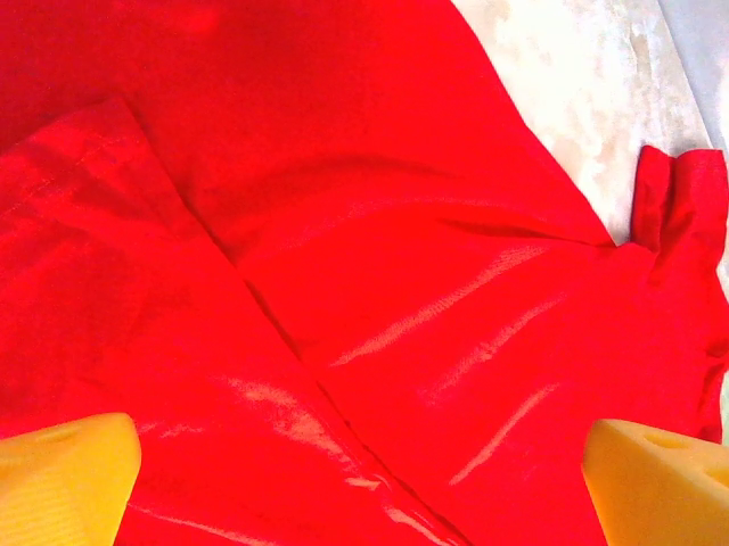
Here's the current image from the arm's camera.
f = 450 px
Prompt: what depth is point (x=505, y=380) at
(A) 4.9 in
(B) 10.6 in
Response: B

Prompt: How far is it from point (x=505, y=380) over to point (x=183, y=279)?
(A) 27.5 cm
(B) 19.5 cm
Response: B

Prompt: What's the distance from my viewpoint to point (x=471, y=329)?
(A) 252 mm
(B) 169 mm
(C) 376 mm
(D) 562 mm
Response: A

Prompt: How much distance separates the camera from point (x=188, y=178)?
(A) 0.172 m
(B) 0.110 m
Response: A

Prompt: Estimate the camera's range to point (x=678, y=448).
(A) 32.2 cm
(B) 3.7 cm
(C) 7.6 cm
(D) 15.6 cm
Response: C

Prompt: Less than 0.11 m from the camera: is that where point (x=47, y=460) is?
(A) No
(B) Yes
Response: B

